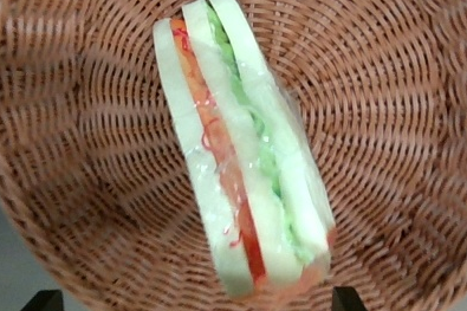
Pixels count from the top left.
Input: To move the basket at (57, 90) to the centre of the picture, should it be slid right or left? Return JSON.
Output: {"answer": "right"}
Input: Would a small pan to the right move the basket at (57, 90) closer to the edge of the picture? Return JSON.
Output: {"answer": "yes"}
